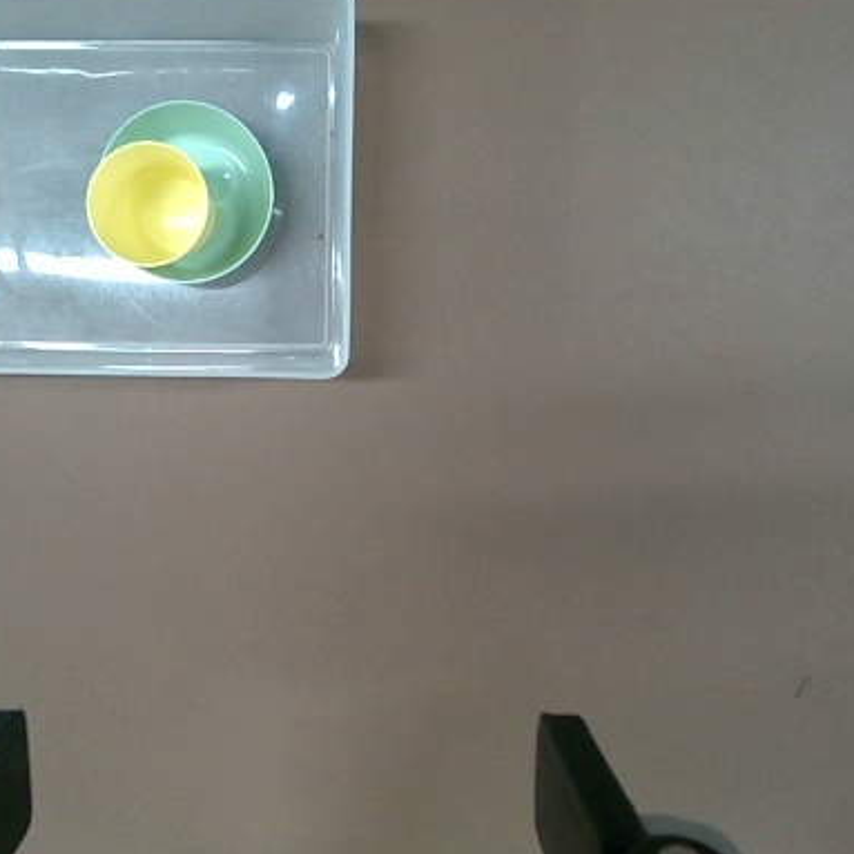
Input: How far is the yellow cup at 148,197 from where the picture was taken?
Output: Somewhere near 55.0 cm.
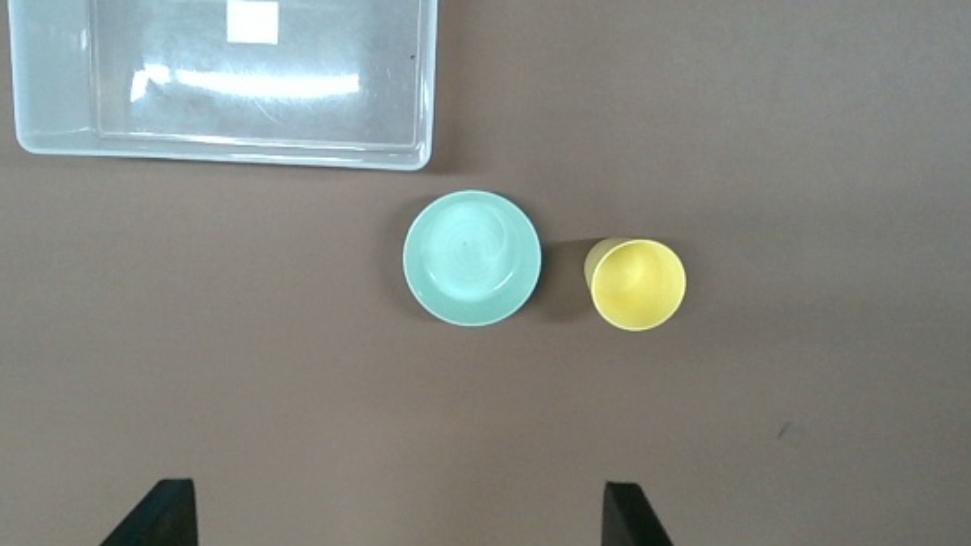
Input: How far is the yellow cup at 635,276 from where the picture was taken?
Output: Somewhere near 61.4 cm.
